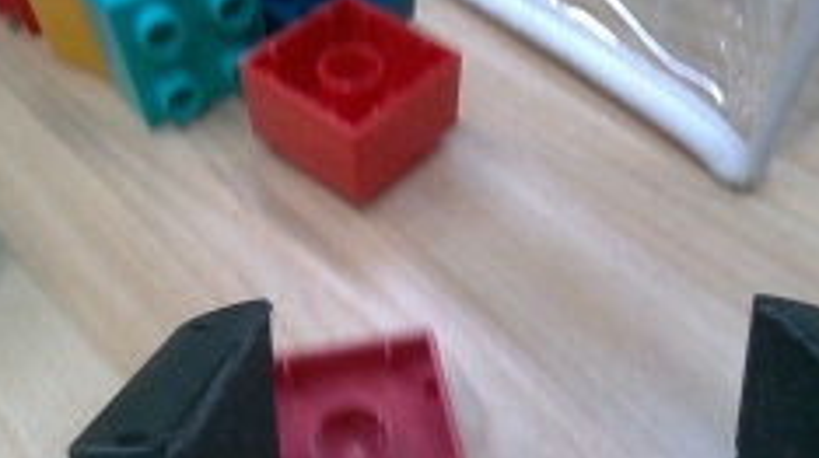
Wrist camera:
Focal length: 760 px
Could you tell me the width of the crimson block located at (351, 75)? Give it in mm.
about 38 millimeters
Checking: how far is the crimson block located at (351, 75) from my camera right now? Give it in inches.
about 6.1 inches
